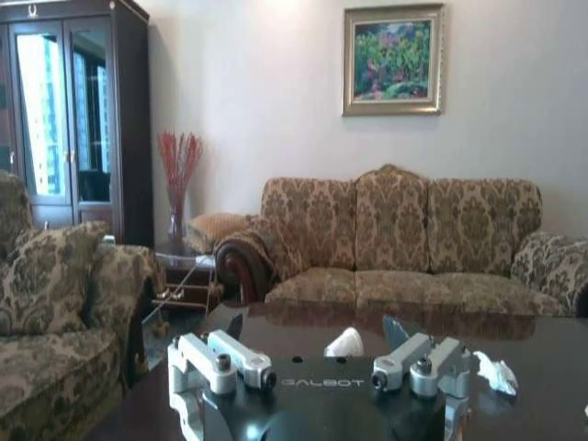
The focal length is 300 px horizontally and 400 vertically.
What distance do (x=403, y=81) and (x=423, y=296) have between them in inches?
57.65

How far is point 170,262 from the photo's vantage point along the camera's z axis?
81.42 inches

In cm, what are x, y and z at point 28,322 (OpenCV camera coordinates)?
(-106.8, 29.9, 117.4)

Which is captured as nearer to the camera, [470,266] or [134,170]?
[470,266]

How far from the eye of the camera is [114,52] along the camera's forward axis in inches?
94.81

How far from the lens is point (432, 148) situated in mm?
2478

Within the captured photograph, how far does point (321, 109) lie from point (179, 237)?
1497 millimetres

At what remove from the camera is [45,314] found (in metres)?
1.186

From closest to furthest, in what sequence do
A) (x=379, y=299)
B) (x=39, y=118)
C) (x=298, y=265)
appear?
(x=379, y=299), (x=298, y=265), (x=39, y=118)

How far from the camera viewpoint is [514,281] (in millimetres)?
1903

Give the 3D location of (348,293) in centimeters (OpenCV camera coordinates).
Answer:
(29.4, 31.0, 172.5)

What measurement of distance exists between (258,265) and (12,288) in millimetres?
1107

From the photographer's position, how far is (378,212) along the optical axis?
2262 millimetres

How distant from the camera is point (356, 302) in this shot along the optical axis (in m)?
1.683

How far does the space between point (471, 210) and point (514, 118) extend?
781mm

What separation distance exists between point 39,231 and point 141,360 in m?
0.621

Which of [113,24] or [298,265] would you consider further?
[113,24]

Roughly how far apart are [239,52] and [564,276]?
2.622 metres

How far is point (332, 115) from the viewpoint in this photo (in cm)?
258.2

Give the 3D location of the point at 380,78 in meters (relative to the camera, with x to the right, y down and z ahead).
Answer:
(0.695, -0.902, 2.499)

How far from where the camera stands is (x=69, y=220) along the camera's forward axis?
99.74 inches

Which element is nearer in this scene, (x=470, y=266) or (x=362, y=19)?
(x=470, y=266)

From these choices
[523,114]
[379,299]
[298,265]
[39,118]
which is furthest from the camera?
[39,118]
